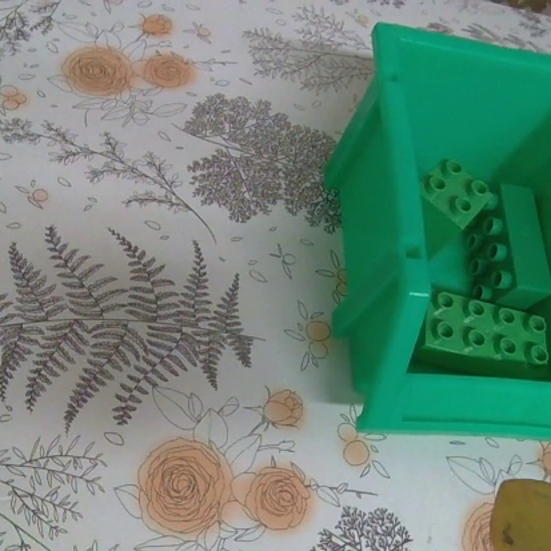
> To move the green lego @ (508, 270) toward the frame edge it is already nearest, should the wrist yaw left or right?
left
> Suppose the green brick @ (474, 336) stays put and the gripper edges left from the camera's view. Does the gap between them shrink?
no
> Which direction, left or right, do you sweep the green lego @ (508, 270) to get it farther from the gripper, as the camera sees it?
right
